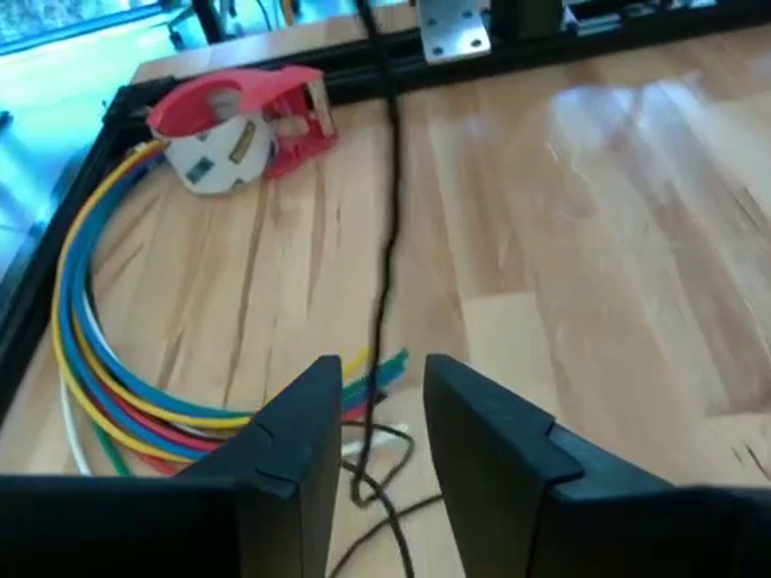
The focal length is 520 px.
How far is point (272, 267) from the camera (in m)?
0.34
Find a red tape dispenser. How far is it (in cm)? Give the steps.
Pixel: (241, 121)
Endpoints: (168, 147), (327, 101)
Size in pixels = sqrt((327 - 168)**2 + (147 - 101)**2) = 166 px
Physical size ~ 12.1 cm
Distance = focal length * physical size / size in pixels = 520 * 12.1 / 166 = 37.9 cm
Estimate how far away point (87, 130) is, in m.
2.42
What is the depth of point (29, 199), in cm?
212.8
